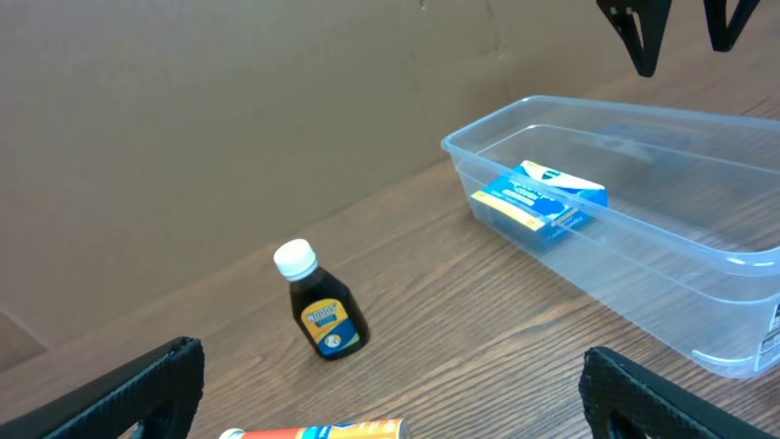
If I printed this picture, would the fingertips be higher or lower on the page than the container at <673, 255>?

Lower

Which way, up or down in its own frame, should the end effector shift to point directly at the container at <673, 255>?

Down

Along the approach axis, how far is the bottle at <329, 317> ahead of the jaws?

18.7 cm

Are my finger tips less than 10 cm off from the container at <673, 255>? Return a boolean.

False

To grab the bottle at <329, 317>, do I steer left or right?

Left

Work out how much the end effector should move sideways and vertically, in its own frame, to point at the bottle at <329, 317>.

5.1 cm to the left and 14.3 cm down

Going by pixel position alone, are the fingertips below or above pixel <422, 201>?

Below

